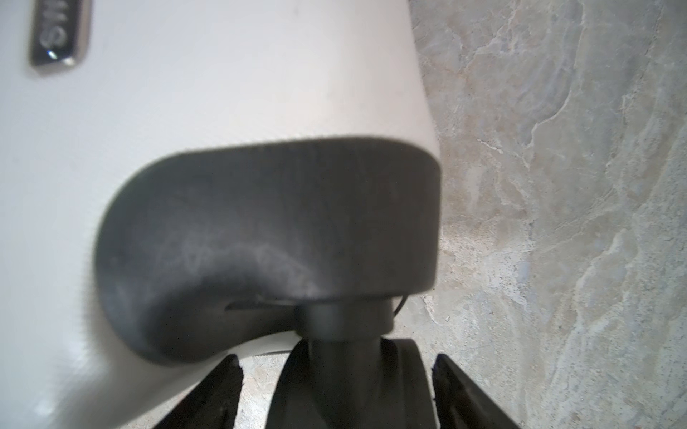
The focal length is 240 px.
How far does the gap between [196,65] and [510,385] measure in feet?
0.965

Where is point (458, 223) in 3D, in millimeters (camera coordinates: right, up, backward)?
(126, 6, -238)

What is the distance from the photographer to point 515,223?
0.229m

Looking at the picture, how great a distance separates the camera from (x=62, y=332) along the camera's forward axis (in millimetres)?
58

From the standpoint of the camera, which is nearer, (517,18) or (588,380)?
(588,380)

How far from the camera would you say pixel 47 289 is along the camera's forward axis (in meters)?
0.058

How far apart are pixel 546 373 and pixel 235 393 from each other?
0.261 m

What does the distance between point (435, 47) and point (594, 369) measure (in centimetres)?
32.6

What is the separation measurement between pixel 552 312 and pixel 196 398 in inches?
10.95

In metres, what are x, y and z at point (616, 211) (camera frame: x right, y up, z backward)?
(0.258, 0.017, -0.218)

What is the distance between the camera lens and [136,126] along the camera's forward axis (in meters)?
0.061

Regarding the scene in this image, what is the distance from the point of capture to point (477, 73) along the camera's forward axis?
0.257 meters

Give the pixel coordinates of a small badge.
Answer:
(59, 33)

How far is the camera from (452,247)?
235mm

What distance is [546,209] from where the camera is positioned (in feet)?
0.745

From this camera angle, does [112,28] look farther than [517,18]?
No

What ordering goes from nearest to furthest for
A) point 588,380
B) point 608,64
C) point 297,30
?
point 297,30 → point 588,380 → point 608,64

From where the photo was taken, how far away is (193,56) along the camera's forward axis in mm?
61
